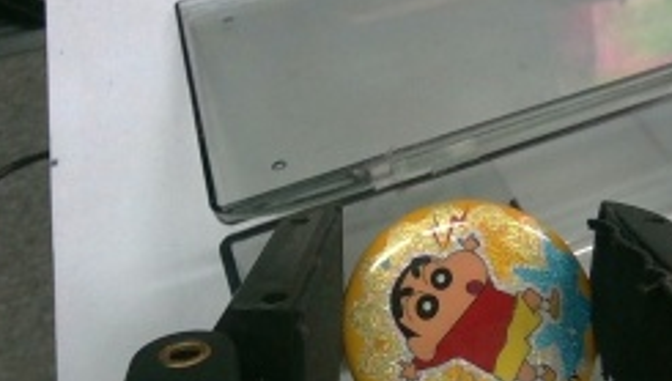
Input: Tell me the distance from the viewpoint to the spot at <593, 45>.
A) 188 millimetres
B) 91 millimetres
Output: A)
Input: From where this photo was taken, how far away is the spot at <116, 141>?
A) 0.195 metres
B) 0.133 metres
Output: A)
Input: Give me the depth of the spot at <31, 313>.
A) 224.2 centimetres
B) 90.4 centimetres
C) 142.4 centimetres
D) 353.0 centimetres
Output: B)
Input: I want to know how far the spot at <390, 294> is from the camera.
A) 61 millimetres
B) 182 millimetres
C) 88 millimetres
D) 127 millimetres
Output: C)
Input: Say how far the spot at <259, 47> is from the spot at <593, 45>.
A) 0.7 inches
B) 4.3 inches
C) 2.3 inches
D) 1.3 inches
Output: B)
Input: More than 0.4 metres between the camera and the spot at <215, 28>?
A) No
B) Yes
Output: A)
